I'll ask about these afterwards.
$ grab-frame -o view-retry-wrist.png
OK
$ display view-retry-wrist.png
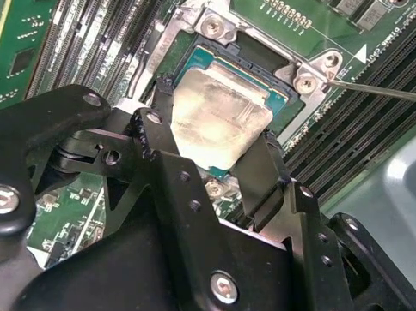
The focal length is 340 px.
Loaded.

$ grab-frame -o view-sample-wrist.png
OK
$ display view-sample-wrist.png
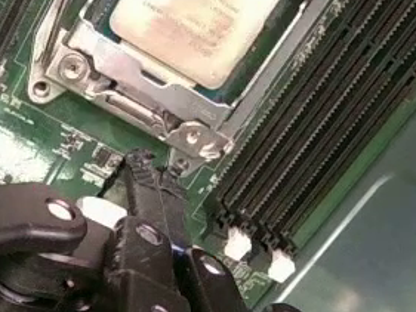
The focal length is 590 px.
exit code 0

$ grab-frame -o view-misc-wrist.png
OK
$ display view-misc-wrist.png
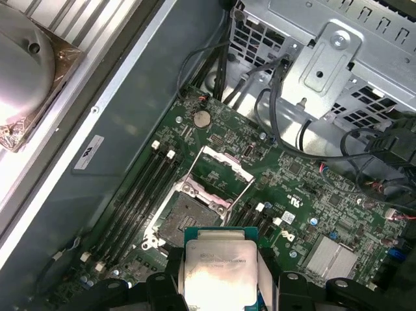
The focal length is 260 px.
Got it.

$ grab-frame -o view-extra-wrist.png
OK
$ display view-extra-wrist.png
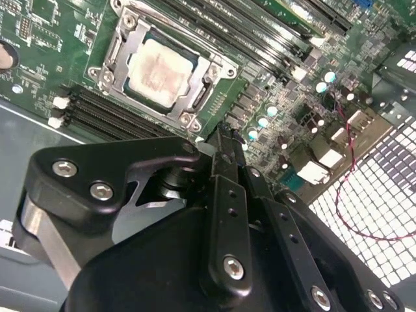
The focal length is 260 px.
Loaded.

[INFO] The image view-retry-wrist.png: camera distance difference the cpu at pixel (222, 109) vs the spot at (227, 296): 8 centimeters
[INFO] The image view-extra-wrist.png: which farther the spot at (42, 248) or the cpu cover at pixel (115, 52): the cpu cover at pixel (115, 52)
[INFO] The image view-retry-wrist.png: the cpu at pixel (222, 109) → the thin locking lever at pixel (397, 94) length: 6 centimeters
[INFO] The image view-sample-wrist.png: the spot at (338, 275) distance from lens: 22 centimeters
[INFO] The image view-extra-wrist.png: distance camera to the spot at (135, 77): 20 centimeters
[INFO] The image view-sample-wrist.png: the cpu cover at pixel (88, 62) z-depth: 19 centimeters
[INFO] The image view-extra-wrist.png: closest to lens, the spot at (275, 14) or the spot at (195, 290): the spot at (195, 290)
